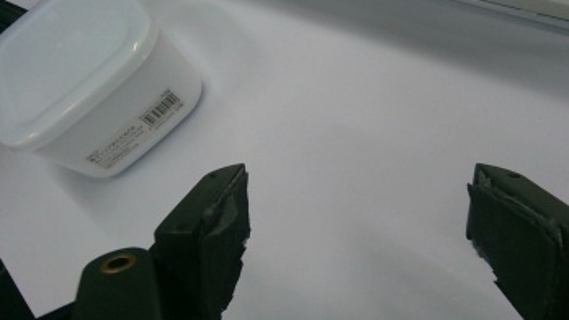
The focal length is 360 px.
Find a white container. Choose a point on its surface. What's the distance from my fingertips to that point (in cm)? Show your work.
Where the fingertips would meet: pixel (356, 188), depth ≈ 11.2 cm
White container: pixel (94, 82), depth ≈ 19.2 cm
Forward = object depth - fingertip depth = 19.2 - 11.2 = 8.0 cm
Right of the fingertips ≈ -13.6 cm
Down from the fingertips ≈ -5.3 cm
Distance = √(forward² + right² + down²) = √(8.0² + (-13.6)² + (-5.3)²) = 16.6 cm
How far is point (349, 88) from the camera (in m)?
0.221
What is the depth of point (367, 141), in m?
0.203
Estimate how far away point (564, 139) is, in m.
0.170
